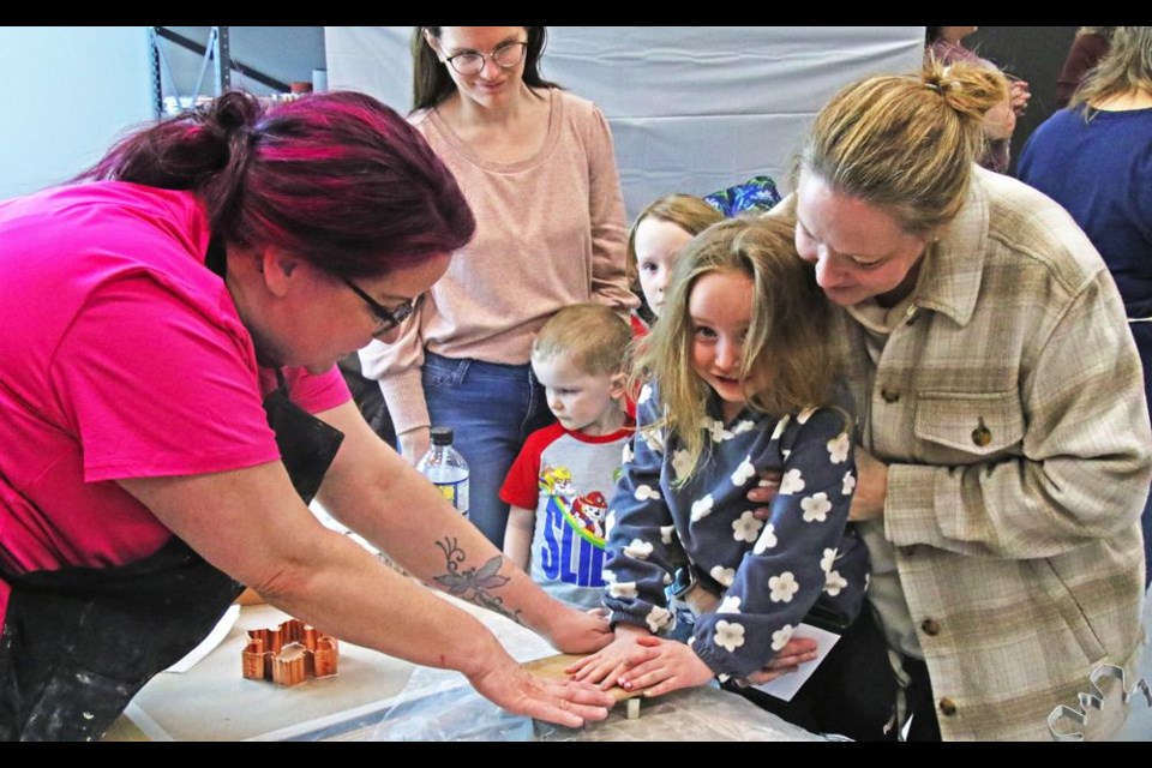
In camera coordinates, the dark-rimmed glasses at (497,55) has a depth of 271 centimetres.
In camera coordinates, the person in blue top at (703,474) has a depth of 216 centimetres.
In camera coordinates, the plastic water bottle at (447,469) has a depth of 280 centimetres.
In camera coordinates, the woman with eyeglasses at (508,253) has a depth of 279 centimetres.
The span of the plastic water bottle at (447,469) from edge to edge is 7 centimetres.
